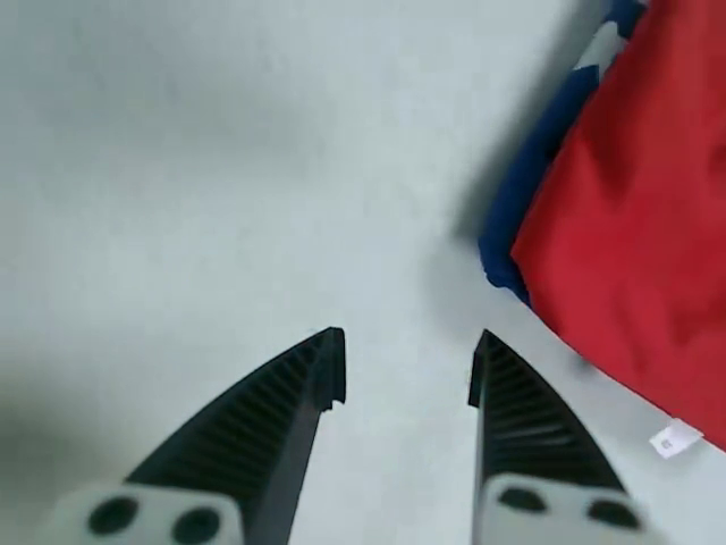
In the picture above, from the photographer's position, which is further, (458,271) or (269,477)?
(458,271)

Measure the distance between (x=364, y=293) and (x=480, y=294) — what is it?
51 mm

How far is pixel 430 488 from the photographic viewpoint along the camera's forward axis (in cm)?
22.7

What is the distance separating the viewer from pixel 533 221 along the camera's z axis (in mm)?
187

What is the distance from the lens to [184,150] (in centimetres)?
19.7

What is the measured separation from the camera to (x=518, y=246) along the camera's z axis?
0.187m

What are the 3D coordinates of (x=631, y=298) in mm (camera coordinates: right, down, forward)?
(95, 9, 190)

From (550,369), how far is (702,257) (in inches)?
2.99

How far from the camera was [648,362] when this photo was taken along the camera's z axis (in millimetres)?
192

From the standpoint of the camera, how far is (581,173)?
18.7cm

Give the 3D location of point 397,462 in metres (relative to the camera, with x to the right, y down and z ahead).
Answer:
(0.010, 0.082, 0.223)

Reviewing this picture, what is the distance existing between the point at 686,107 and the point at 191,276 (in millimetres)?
198

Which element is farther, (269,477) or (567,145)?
(567,145)

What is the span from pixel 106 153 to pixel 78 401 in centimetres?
9.6

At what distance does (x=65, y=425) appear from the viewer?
0.199 metres

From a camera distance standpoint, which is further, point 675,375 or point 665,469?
point 665,469

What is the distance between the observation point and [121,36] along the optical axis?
0.189m

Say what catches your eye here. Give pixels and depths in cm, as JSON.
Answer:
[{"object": "blue shirt", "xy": [533, 149], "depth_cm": 20.7}]
